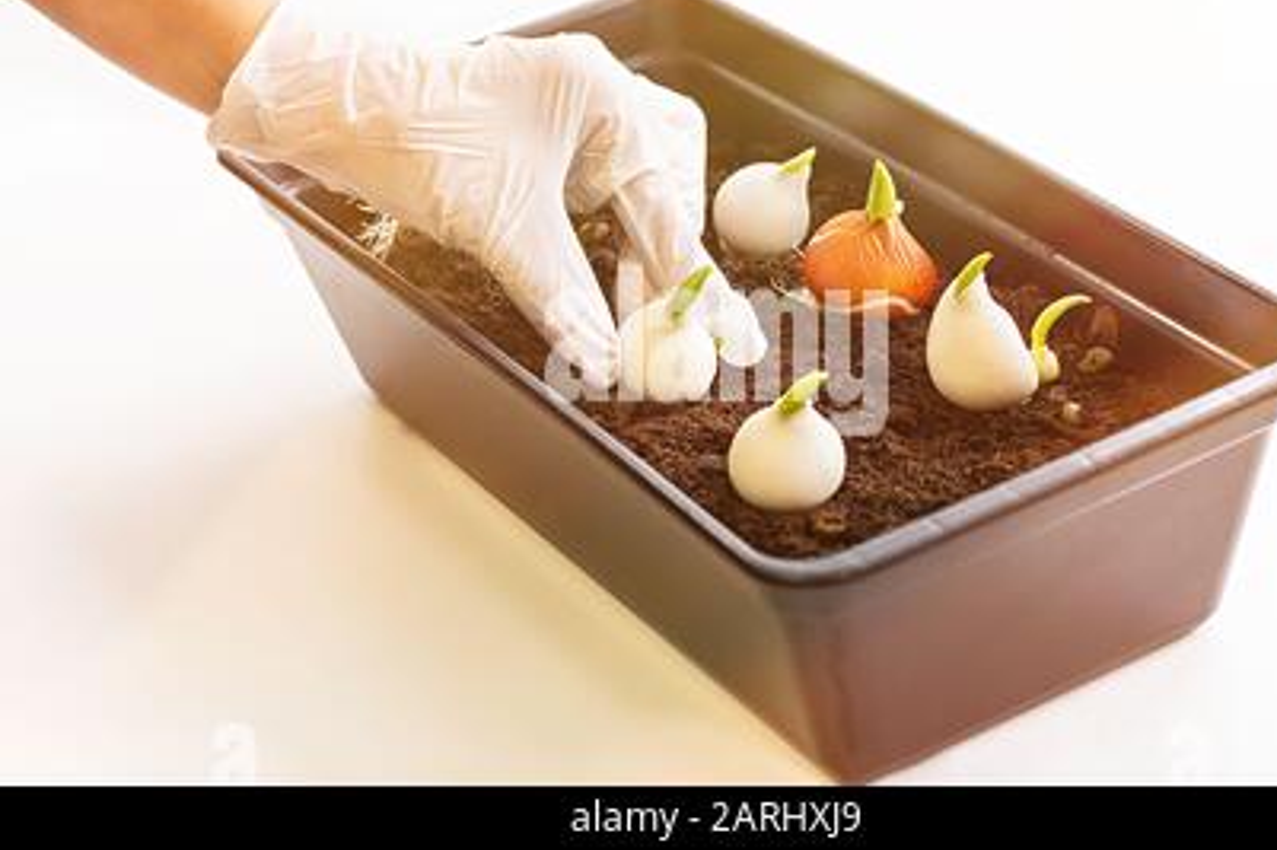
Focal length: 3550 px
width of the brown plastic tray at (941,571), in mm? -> 174
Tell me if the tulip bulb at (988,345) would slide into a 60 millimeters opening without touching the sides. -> yes
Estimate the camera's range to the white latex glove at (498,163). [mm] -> 1041
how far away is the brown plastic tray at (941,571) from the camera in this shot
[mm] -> 918
